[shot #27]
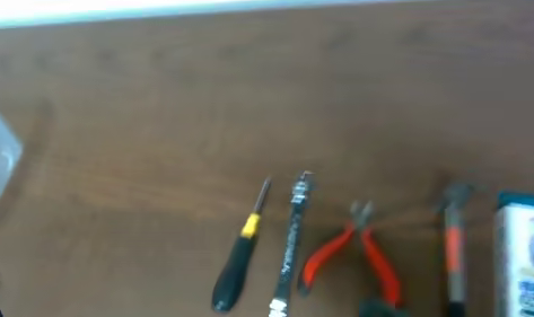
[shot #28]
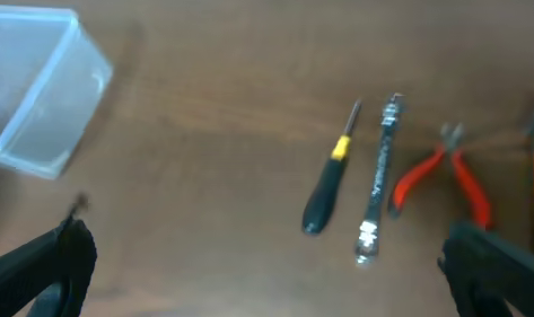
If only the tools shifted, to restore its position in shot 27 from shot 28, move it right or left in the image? Left
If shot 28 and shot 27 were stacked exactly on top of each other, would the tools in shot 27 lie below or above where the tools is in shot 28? Below
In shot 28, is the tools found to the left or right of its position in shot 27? Right
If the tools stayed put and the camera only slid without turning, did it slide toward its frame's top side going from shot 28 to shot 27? Yes
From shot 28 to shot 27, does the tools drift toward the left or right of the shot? Left
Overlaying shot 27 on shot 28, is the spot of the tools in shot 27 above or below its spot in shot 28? Below
